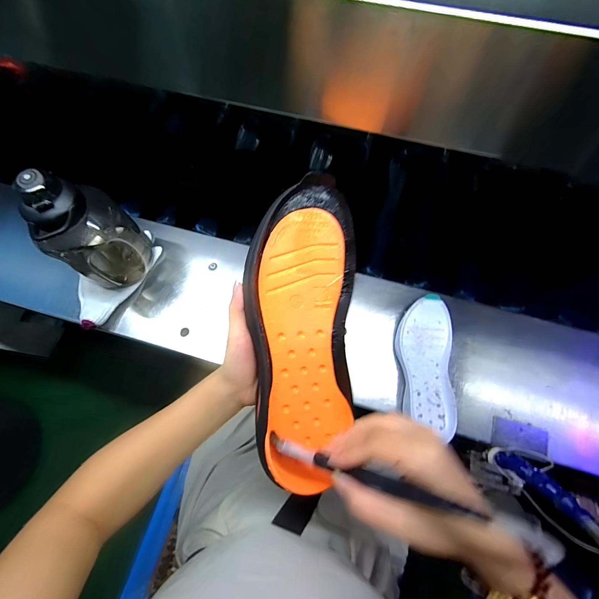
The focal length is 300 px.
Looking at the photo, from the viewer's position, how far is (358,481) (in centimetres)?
21.9

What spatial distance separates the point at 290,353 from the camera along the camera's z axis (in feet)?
0.993

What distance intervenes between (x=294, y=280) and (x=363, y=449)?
0.545 ft

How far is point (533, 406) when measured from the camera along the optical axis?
0.493 m

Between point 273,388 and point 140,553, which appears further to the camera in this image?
point 140,553

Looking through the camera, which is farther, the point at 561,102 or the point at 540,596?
the point at 561,102

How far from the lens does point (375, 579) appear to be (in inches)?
12.39

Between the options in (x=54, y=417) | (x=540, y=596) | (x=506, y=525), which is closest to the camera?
(x=540, y=596)

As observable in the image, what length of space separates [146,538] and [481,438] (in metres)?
0.592

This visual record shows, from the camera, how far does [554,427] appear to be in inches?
18.87

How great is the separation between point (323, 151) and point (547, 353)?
24.38 inches

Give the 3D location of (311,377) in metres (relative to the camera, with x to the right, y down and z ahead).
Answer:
(0.012, 0.081, 0.309)

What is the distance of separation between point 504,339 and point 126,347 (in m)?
1.314

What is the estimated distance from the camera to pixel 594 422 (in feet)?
1.576

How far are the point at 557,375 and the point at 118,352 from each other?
4.585 feet

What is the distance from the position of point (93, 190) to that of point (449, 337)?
0.622 meters

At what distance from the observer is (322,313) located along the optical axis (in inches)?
12.48

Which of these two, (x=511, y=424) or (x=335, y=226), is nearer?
(x=335, y=226)

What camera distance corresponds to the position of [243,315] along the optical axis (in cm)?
29.3

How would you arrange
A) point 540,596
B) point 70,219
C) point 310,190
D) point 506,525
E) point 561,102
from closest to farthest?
point 540,596 → point 310,190 → point 70,219 → point 506,525 → point 561,102

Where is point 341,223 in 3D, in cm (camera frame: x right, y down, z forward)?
(4.4, -8.0, 31.6)

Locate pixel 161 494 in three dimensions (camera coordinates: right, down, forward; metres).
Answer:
(-0.251, 0.356, 0.547)

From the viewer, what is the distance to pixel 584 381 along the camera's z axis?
0.492 meters
